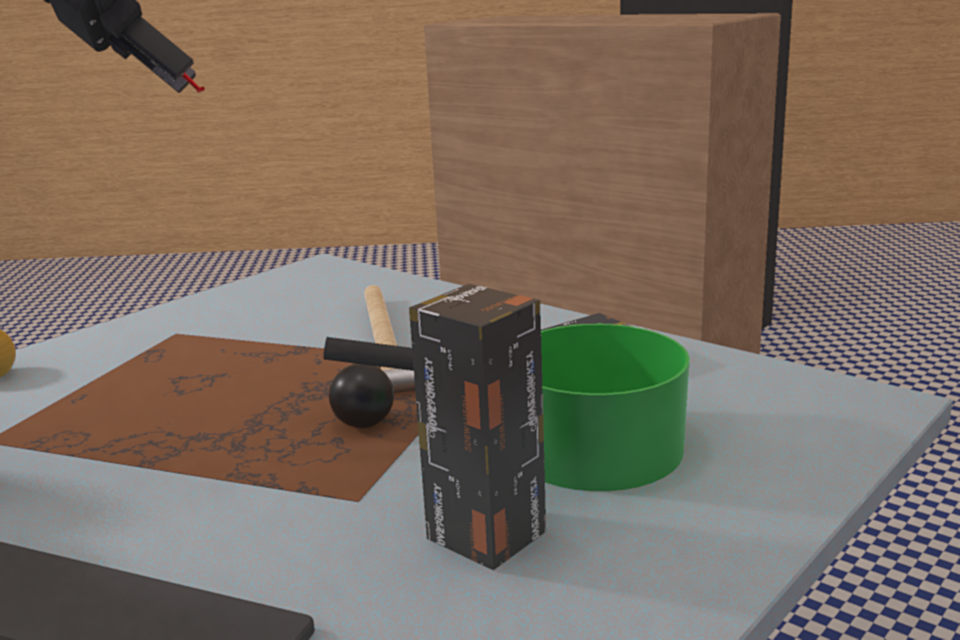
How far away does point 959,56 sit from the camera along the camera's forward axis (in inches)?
165.20

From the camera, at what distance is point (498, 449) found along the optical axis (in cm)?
70.4

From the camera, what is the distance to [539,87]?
2131 millimetres

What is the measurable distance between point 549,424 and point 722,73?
1280 mm

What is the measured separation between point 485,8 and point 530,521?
3728mm

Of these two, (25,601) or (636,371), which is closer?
(25,601)

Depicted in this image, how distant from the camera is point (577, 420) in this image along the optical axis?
2.662ft

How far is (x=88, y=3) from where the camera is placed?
0.704 m

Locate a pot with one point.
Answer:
(591,423)

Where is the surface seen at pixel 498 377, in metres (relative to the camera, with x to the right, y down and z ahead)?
(0.013, 0.042, 0.687)

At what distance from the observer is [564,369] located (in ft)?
3.169

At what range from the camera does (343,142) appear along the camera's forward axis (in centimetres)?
437.0

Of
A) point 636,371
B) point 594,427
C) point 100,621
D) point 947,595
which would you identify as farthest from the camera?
point 947,595

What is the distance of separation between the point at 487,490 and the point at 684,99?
138.7cm

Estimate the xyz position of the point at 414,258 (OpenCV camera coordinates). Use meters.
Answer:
(-0.298, -0.280, 4.298)

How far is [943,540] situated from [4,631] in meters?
1.962

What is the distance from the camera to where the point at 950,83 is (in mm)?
4237
